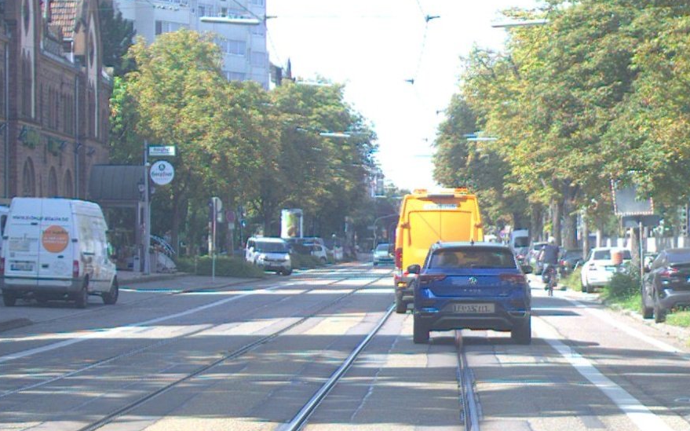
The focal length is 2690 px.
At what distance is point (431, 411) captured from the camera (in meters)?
23.7

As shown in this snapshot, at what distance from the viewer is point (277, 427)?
21538 mm

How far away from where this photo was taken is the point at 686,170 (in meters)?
61.4

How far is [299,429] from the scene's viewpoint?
70.6 feet

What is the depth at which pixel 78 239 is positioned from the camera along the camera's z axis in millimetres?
63953

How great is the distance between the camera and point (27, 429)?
830 inches

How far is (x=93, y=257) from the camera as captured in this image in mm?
63930

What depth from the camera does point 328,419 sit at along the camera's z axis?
75.3ft
